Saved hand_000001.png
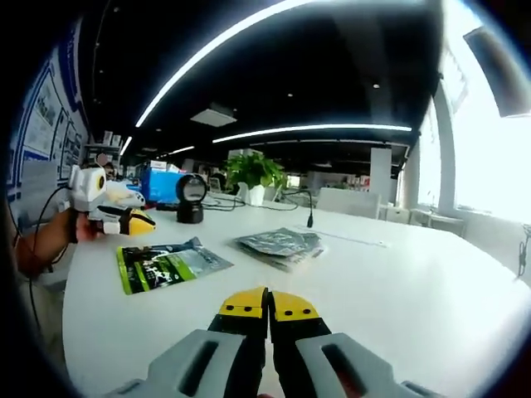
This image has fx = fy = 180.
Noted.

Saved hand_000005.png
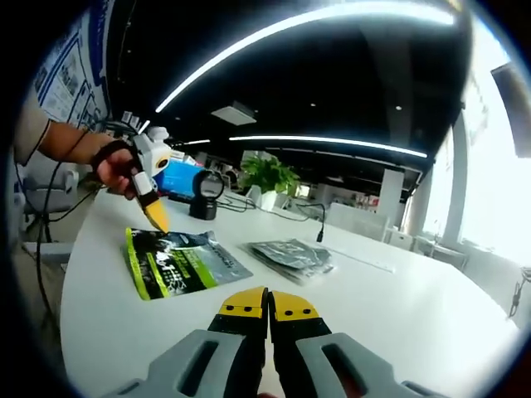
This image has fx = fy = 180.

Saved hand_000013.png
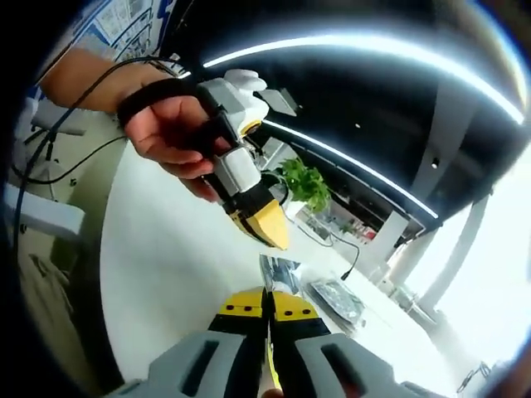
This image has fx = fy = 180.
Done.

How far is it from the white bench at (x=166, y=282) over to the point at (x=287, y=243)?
4.5 in.

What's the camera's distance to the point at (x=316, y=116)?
141.0 in.

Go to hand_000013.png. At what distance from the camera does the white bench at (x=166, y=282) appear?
4.6 in.

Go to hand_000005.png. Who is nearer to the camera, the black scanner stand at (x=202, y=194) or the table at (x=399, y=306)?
The table.

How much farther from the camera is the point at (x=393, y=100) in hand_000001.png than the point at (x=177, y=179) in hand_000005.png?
61.3 in.

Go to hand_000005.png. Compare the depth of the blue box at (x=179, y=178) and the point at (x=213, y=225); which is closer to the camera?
The point at (x=213, y=225).

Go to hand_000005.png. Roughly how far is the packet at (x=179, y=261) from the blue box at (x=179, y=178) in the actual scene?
25.0 in.

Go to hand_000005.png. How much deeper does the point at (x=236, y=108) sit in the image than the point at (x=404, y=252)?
114.0 in.

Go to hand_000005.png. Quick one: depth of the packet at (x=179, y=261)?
7.2 in.

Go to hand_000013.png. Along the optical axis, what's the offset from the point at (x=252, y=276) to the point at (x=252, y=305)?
-5.5 in.

